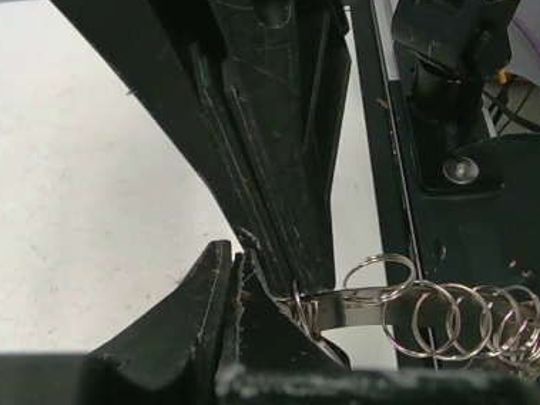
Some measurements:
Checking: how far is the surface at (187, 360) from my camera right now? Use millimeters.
75 millimetres, roughly.

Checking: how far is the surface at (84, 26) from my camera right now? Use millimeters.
124 millimetres, roughly.

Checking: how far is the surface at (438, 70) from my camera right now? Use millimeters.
469 millimetres, roughly.

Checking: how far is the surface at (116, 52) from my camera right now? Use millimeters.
129 millimetres, roughly.

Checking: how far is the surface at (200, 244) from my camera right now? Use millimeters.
477 millimetres, roughly.

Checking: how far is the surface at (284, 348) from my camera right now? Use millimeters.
82 millimetres, roughly.

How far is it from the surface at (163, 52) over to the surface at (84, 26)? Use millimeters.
It's about 18 millimetres.

